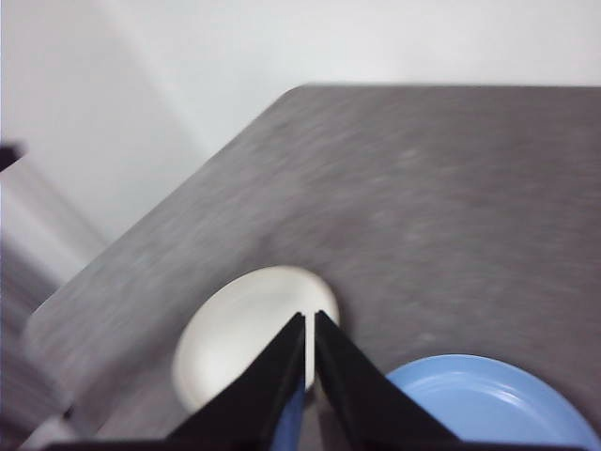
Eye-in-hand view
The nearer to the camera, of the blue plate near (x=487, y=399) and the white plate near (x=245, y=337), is the blue plate.
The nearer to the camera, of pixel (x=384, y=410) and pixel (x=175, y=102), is pixel (x=384, y=410).
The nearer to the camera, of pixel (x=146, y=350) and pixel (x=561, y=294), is pixel (x=561, y=294).
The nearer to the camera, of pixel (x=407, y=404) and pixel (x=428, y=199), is pixel (x=407, y=404).
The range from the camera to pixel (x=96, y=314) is 66 centimeters.
